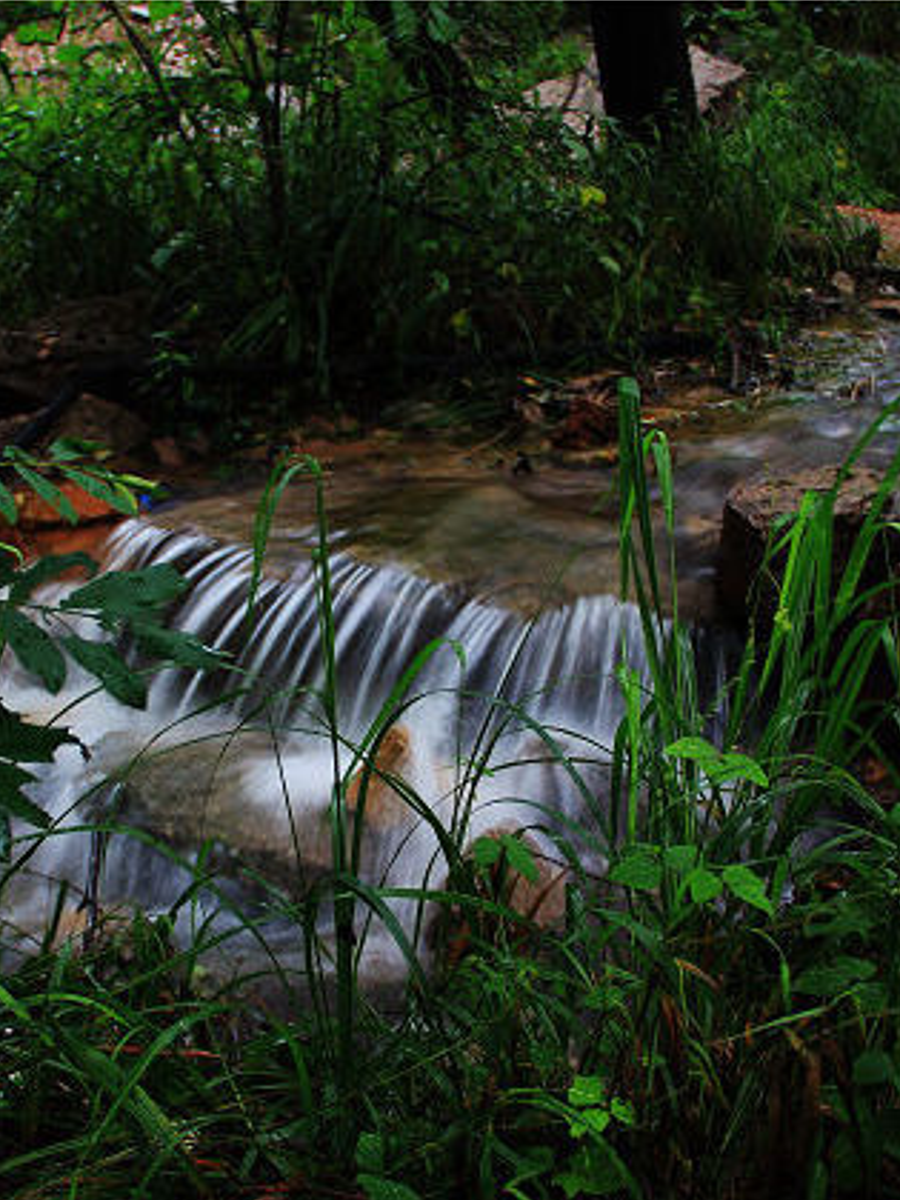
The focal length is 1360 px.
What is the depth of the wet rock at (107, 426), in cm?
442.2
